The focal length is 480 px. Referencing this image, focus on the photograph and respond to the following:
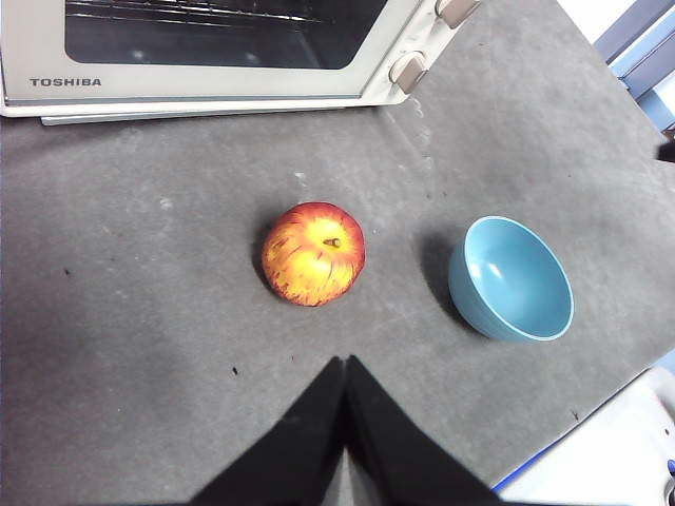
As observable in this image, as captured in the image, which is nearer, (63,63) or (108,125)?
(63,63)

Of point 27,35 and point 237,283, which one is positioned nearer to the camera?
point 27,35

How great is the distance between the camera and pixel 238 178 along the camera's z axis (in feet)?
1.347

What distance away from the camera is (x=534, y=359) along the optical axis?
1.520 ft

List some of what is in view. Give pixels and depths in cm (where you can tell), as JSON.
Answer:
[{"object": "apple", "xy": [313, 254], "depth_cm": 33.0}, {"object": "bowl", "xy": [512, 278], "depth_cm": 47.8}, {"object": "oven", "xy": [212, 54]}]

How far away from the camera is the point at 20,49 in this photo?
0.922ft

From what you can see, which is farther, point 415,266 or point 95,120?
point 415,266

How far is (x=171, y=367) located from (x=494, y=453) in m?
0.260

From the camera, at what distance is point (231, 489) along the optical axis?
0.070m

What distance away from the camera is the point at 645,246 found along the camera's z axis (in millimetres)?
671

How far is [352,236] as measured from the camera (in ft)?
1.156

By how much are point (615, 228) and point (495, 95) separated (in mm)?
248

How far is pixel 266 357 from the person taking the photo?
1.122 feet

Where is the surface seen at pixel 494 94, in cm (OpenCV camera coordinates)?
(21.3, -22.8, 68.8)

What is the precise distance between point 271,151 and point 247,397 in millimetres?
227

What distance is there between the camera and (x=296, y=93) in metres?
0.433

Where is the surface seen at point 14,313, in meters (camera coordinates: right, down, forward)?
(-0.197, 0.036, 0.286)

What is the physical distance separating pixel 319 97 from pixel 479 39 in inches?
16.75
